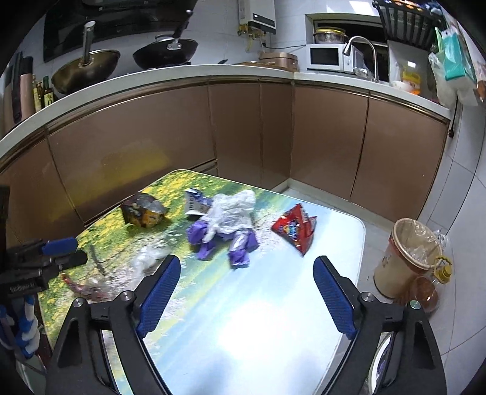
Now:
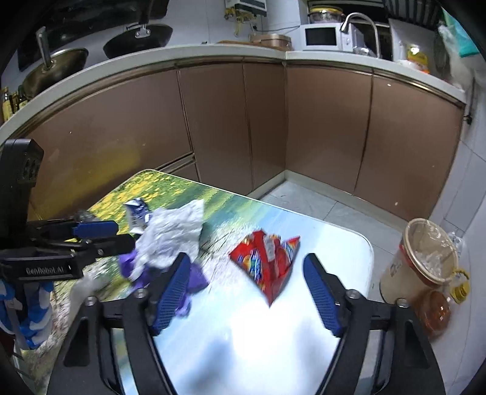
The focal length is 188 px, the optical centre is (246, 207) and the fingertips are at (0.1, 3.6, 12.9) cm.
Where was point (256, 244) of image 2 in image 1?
[294, 214]
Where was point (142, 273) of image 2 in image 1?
[213, 237]
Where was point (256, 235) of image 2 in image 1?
[294, 209]
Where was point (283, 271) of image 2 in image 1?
[310, 234]
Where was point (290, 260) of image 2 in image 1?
[312, 229]
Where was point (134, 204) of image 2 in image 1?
[192, 192]
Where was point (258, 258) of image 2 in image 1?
[294, 225]
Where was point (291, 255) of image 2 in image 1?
[313, 226]
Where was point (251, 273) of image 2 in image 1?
[289, 236]
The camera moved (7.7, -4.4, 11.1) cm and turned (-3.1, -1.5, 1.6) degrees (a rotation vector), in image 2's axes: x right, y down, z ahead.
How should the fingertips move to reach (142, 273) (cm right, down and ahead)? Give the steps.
Match in image 1: (213, 237)
Lens distortion: too large to triangulate
Depth by eye ≈ 19.4 cm
Right of the camera ≈ -12.9 cm
Down from the camera ≈ 8.1 cm
From the fingertips = (right, down, depth) − fingertips = (-12.9, 8.1, 19.4) − (0.1, 3.6, 12.9) = (-13.0, 4.5, 6.5) cm
If I closed now, would that point be between the fingertips? no
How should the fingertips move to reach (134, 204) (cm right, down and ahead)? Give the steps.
Match in image 1: (192, 192)
Lens distortion: too large to triangulate
Depth by eye ≈ 26.0 cm
Right of the camera ≈ -17.8 cm
Down from the camera ≈ -0.4 cm
From the fingertips = (right, down, depth) − fingertips = (-17.8, -0.4, 26.0) − (0.1, 3.6, 12.9) = (-17.9, -4.0, 13.1) cm
If I closed now, would that point be between the fingertips? no
